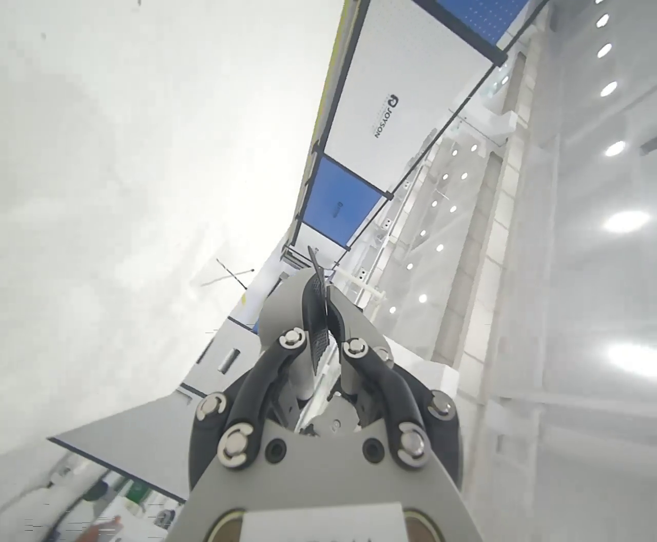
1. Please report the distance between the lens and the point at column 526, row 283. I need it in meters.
3.71 m
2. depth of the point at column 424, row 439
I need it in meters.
0.06 m
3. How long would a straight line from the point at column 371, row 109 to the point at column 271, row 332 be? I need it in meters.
2.61 m
